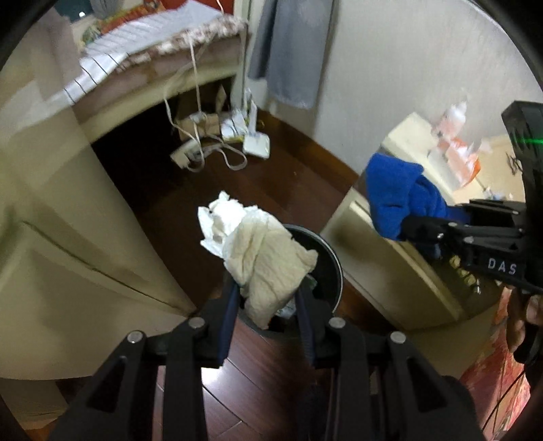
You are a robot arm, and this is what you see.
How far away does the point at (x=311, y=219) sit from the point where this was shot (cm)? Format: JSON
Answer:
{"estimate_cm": 74.7}
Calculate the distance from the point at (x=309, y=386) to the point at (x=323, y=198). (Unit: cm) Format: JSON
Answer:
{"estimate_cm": 68.4}
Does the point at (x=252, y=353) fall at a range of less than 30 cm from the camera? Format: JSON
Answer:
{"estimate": false}
